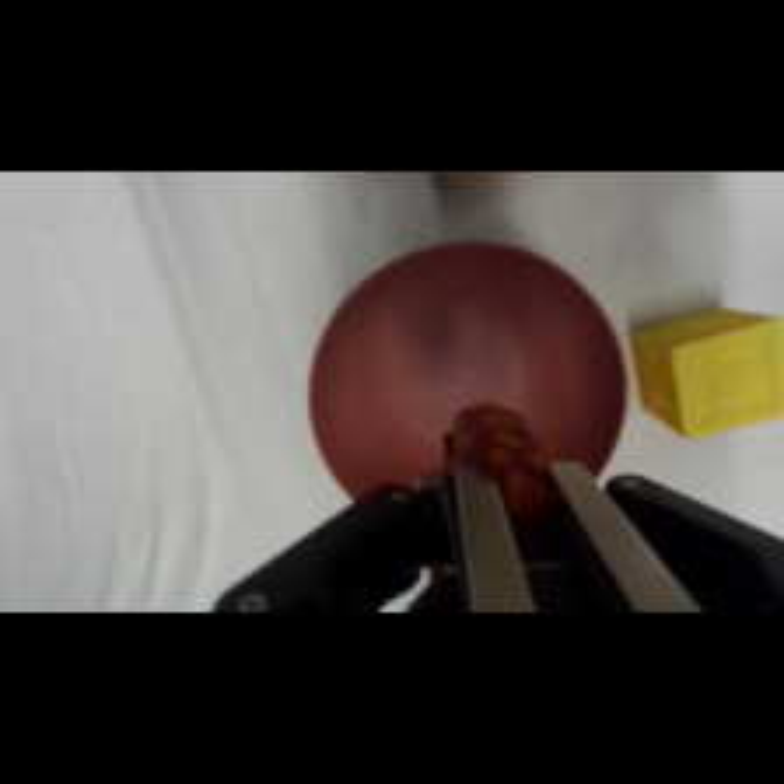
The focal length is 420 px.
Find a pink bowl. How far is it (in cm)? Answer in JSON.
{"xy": [442, 330], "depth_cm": 27.7}
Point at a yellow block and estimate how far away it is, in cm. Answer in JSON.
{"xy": [715, 372], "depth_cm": 23.1}
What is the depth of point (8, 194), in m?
0.28
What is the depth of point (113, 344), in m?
0.30
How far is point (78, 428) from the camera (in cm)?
32.1
